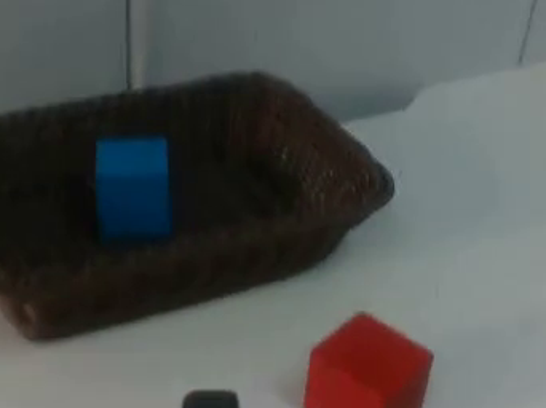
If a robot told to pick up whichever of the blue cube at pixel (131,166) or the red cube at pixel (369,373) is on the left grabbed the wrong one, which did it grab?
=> the red cube
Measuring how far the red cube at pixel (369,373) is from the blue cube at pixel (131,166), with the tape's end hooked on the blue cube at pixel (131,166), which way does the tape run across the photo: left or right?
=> right
